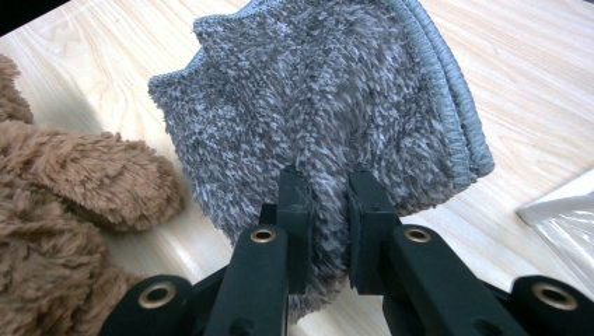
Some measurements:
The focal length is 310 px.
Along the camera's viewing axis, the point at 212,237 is 8 in out.
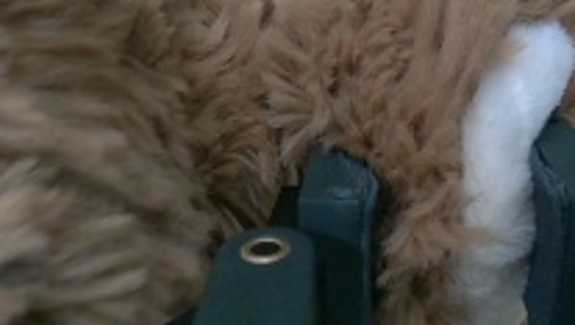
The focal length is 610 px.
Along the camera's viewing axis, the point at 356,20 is 3 in out.
